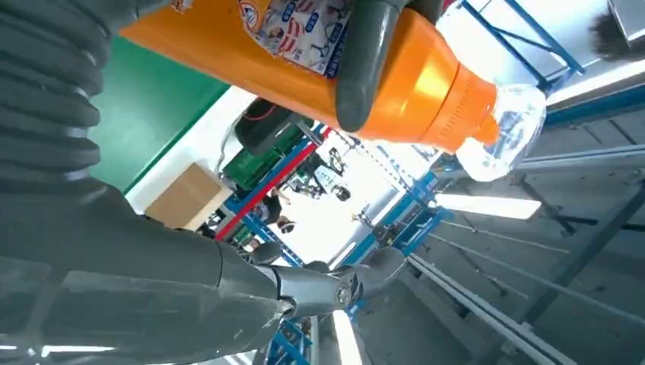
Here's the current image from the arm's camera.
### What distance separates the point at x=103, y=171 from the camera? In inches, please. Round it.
25

